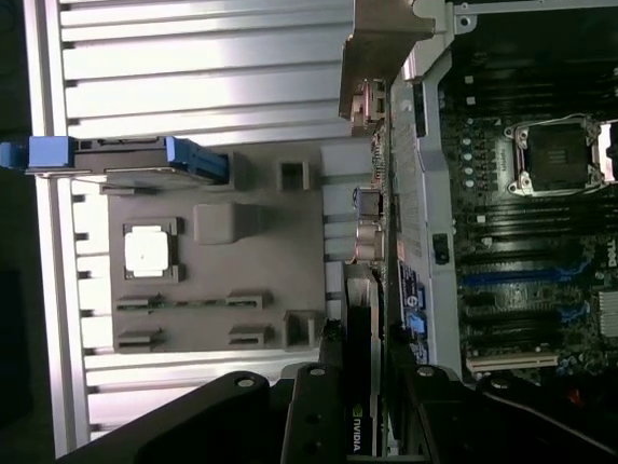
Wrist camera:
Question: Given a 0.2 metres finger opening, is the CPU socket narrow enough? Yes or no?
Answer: yes

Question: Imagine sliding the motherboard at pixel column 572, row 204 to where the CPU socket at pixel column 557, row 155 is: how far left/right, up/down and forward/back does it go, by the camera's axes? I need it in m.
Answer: 0.016 metres left, then 0.048 metres up, then 0.001 metres back

